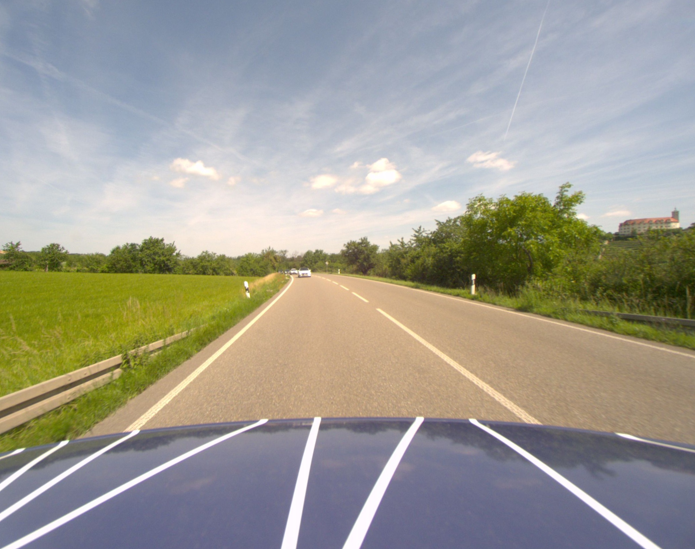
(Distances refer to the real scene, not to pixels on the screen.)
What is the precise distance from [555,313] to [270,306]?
953cm

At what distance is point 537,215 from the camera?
1392 cm

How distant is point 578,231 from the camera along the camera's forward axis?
48.3 feet

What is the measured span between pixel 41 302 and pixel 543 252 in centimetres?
2851

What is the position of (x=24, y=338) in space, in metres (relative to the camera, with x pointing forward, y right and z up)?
(10.10, -11.98, -2.39)

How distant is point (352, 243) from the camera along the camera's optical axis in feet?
199

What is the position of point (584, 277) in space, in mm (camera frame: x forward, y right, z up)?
(13115, 9328, -107)

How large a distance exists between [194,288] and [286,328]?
86.8ft

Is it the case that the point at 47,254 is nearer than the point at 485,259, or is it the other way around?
the point at 485,259

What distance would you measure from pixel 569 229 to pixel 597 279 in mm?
3919

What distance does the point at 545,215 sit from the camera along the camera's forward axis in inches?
601

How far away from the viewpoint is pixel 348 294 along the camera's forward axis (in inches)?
633

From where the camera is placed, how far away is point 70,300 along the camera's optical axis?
61.3ft

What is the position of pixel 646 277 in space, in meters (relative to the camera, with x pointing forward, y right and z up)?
(10.29, 9.08, -0.07)

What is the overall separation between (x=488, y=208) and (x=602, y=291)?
6.72 m

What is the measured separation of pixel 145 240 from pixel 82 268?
13407 mm

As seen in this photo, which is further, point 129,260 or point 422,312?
point 129,260

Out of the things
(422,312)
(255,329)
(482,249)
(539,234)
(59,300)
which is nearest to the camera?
(255,329)

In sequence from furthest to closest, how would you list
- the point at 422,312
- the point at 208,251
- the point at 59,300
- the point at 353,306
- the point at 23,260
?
the point at 208,251
the point at 23,260
the point at 59,300
the point at 353,306
the point at 422,312

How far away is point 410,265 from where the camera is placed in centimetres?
2979

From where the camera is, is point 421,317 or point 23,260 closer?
point 421,317

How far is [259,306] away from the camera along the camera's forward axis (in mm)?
11488

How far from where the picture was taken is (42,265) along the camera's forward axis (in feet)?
205
